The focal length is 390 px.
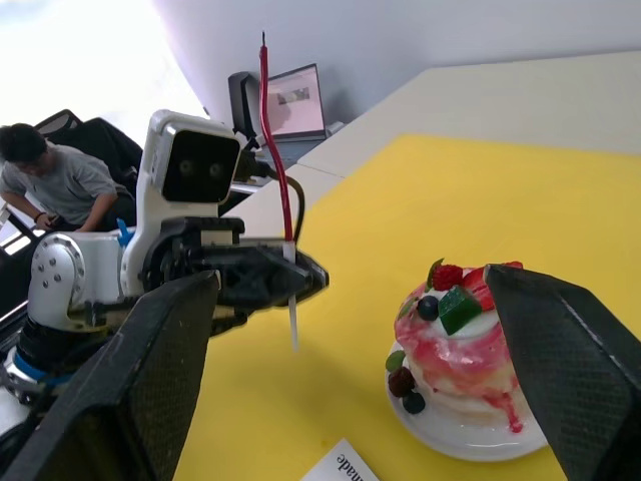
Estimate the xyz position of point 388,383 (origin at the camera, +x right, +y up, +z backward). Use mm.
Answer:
(49, -106, -287)

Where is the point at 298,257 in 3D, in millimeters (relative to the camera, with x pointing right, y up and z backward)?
(-10, -8, -171)

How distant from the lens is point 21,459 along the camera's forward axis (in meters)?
0.05

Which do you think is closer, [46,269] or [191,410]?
[191,410]

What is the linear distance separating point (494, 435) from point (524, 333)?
188mm

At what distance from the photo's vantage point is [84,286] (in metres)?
0.26

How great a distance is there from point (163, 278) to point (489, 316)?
0.18 m

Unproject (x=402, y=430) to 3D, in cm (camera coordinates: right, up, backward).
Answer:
(5.5, -13.1, -26.6)

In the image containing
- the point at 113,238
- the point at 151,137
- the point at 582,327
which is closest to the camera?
the point at 582,327

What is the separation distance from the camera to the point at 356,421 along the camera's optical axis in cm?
28.4

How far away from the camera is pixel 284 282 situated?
0.533 ft

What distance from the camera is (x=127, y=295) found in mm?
212

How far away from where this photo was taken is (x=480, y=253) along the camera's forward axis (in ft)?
1.19

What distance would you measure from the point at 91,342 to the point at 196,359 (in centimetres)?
25.2

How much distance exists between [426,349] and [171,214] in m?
0.17

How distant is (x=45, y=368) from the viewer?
0.28 m

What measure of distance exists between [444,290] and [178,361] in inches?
7.74

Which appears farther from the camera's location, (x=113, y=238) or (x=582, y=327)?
(x=113, y=238)

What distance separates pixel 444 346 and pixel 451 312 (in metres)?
0.02

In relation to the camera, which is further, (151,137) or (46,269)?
(46,269)

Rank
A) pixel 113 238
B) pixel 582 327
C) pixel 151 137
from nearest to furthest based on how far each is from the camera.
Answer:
pixel 582 327, pixel 151 137, pixel 113 238

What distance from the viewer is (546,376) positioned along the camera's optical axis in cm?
7.5

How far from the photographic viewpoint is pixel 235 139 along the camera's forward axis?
0.703 ft
